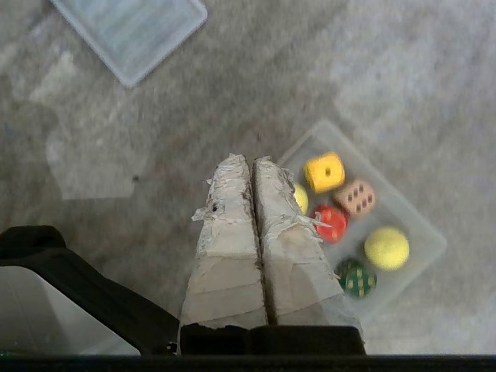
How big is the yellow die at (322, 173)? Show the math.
True span: about 5.7 cm
Edge pixels: (307, 179), (342, 166)
Span in the image = sqrt((342 - 307)^2 + (179 - 166)^2) = 37 px
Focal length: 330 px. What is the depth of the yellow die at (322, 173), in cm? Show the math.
Distance from the camera = focal length * true span / span in the image = 330 * 5.7 / 37 = 50.8 cm
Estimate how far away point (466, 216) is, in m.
0.55
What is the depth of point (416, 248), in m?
0.51
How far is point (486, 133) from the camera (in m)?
0.54
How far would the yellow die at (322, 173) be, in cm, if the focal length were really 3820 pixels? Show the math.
Distance from the camera = focal length * true span / span in the image = 3820 * 5.7 / 37 = 588.5 cm
